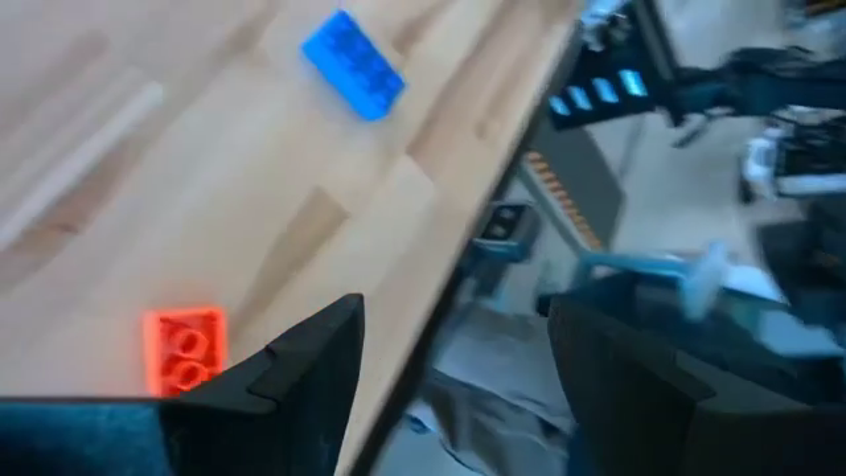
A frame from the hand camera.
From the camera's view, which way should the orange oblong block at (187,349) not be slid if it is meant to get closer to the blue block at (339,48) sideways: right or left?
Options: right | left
left
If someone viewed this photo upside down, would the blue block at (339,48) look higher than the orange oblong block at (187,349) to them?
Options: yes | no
no
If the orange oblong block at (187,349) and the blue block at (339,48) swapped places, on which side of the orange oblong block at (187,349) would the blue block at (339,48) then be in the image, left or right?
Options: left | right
left
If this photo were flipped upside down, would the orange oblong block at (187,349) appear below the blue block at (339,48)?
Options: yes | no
no
